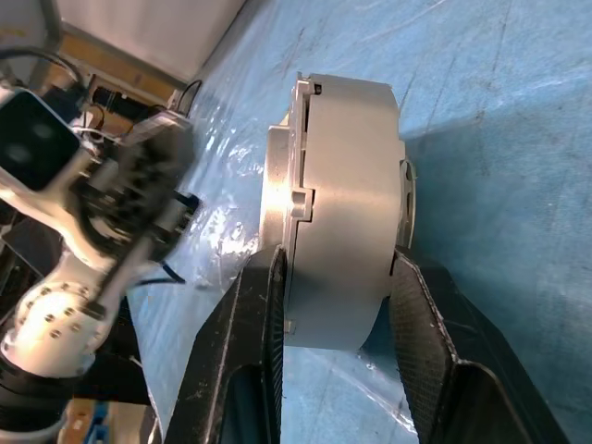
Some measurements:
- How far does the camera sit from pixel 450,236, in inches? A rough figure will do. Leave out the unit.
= 5
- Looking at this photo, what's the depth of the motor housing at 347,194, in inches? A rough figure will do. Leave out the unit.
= 3
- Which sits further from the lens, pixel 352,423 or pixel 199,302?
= pixel 199,302
